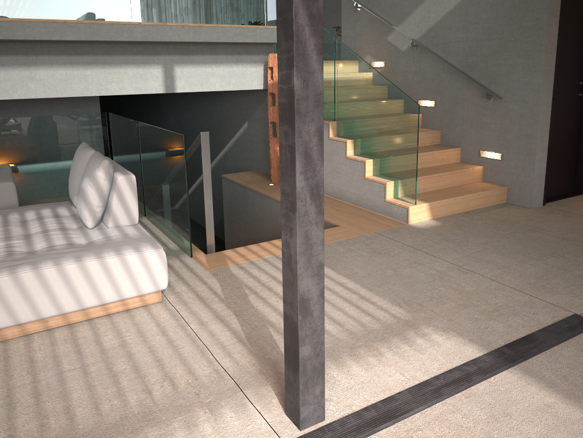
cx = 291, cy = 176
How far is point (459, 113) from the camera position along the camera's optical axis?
584 centimetres

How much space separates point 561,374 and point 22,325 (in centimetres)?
284

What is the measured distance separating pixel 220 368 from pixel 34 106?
18.2 ft

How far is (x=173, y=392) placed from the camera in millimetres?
2330

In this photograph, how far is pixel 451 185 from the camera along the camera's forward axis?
543 cm

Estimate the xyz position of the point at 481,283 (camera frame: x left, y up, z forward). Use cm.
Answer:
(-130, -73, 343)

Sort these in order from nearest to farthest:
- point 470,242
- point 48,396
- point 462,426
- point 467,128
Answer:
point 462,426
point 48,396
point 470,242
point 467,128

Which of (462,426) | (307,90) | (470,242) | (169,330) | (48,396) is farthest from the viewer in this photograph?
(470,242)

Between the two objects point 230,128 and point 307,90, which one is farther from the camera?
point 230,128

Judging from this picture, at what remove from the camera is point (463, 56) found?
5697 mm

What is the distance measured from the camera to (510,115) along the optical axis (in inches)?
208

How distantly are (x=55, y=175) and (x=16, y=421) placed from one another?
4.24m

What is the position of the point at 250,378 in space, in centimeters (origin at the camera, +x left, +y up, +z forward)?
(20, -97, 242)

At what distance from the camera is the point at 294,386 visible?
206 cm

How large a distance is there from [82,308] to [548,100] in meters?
4.59

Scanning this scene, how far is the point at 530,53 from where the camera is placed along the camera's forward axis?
197 inches

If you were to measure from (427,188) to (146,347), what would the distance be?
3.45 metres

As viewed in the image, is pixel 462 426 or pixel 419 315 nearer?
pixel 462 426

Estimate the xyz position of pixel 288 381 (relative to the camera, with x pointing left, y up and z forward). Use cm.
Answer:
(1, -85, 210)

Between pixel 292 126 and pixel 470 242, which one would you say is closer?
pixel 292 126

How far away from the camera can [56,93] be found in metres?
5.33

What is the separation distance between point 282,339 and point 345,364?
1.33ft

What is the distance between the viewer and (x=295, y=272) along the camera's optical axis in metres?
1.93
